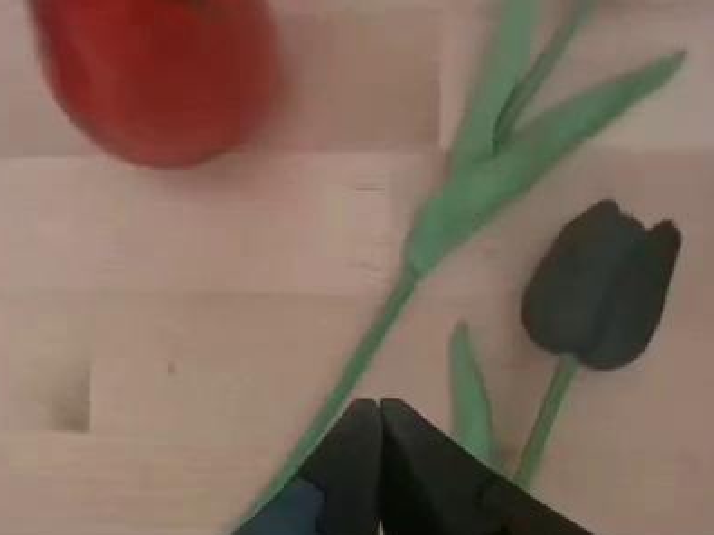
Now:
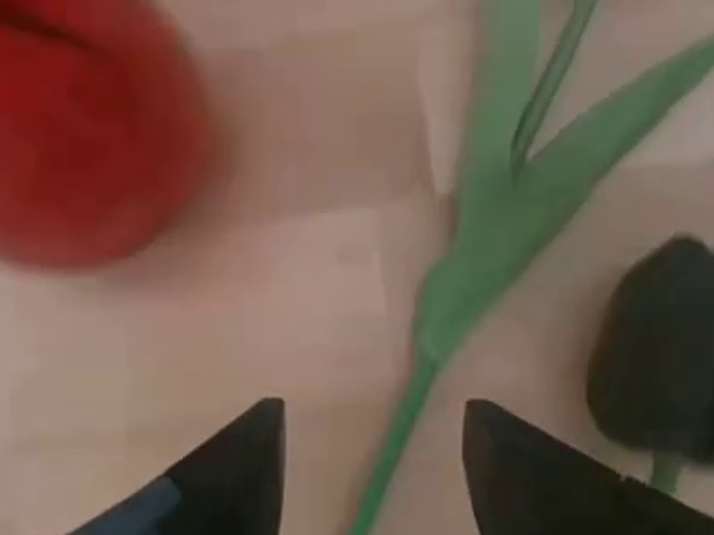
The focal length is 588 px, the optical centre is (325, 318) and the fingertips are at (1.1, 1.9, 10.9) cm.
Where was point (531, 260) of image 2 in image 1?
[499, 209]
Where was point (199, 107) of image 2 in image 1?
[269, 56]
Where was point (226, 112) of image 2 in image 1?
[288, 64]
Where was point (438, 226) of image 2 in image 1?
[435, 174]
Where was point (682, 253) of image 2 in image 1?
[601, 214]
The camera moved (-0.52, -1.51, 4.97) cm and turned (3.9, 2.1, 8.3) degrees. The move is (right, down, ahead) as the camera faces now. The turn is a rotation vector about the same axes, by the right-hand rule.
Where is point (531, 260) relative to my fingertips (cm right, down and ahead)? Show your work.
In image 1: (499, 209)
Lens distortion: small
With the camera's turn undone = (499, 209) rotated by (-3.9, -2.1, -8.3) degrees = (460, 229)
Parallax in x = 460 − 531 = -71 px
Pixels from centre = 460 − 325 = 135 px
Depth = (focal length × move right − pixels from centre × move ahead) ÷ parallax = (588 × (-0.52) − 135 × 4.97) ÷ (-71) = (-305.76 − 670.95) ÷ (-71) = -976.71 ÷ (-71) = 13.8 cm
Right of the camera = (x − centre x) × depth ÷ focal length = (531 − 325) × 13.8 ÷ 588 = 4.8 cm
Down from the camera = (y − centre y) × depth ÷ focal length = (260 − 318) × 13.8 ÷ 588 = -1.4 cm
Offset = (right, down, depth) − fingertips = (4.8, -1.4, 13.8) − (1.1, 1.9, 10.9) = (3.7, -3.3, 2.9) cm
Would the fingertips close on that exact spot? no
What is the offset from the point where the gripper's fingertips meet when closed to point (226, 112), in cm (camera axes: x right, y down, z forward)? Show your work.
In image 1: (288, 64)
Lens distortion: small, but the point shifts too little to triangulate reliably
Depth by eye ≈ 14.9 cm
Right of the camera = (x − centre x) × depth ÷ focal length = (226 − 325) × 14.9 ÷ 588 = -2.5 cm
Down from the camera = (y − centre y) × depth ÷ focal length = (112 − 318) × 14.9 ÷ 588 = -5.2 cm
Offset = (right, down, depth) − fingertips = (-2.5, -5.2, 14.9) − (1.1, 1.9, 10.9) = (-3.6, -7.1, 4.0) cm
Would the fingertips close on that exact spot? no
